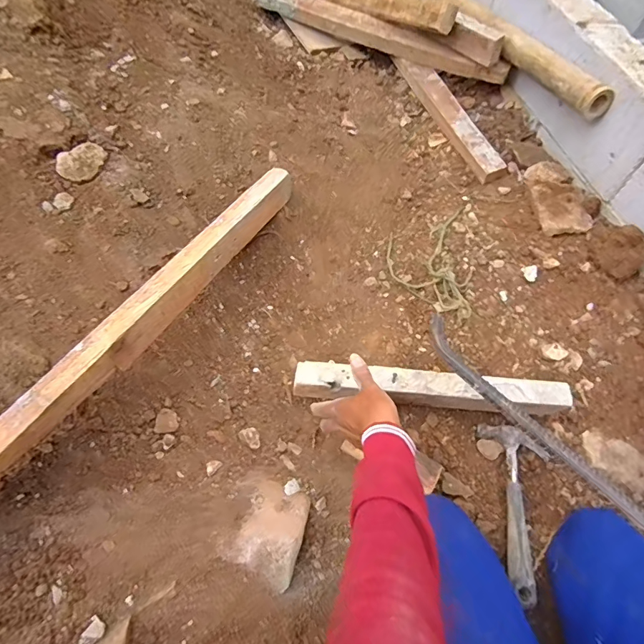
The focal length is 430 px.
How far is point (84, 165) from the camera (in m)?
0.641
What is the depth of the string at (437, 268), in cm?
85.0
